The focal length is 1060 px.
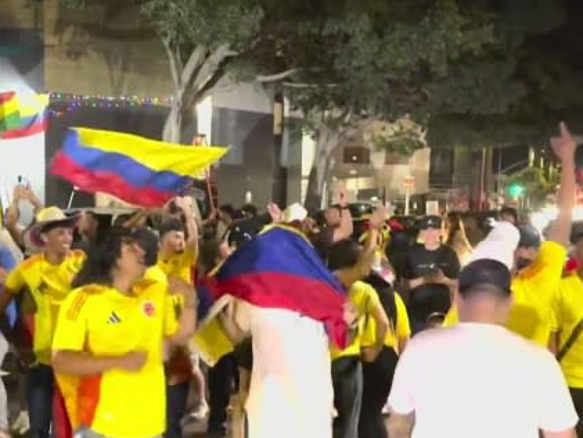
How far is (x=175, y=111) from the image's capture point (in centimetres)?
2119

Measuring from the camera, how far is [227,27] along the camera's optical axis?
16.9 meters

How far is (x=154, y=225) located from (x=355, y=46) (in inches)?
534

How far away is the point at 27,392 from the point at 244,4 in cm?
1144

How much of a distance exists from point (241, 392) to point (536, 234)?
7.83ft

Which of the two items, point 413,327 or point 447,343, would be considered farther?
point 413,327

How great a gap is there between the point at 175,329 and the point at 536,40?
26.1 metres

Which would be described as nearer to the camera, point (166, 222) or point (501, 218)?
point (166, 222)

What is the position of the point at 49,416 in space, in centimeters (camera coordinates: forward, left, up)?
(673, 157, -128)

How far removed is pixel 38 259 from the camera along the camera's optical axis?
6.87 m

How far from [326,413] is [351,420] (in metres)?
1.54

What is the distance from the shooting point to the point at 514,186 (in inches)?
2085

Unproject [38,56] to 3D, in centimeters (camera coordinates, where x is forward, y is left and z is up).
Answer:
(2374, 574, 370)

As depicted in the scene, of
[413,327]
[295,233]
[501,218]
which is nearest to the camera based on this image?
[295,233]

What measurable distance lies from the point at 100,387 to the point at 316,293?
1.26 metres

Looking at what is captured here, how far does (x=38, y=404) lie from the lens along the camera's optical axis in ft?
22.0

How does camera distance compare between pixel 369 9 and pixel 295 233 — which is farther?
pixel 369 9

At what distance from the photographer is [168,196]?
8016 mm

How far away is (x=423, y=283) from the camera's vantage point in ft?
27.7

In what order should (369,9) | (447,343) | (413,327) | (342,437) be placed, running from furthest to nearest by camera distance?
1. (369,9)
2. (413,327)
3. (342,437)
4. (447,343)

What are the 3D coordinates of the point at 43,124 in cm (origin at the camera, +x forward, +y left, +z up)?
(2271, 538, 207)

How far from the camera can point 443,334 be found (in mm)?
3883

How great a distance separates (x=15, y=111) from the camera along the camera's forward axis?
21.9 m
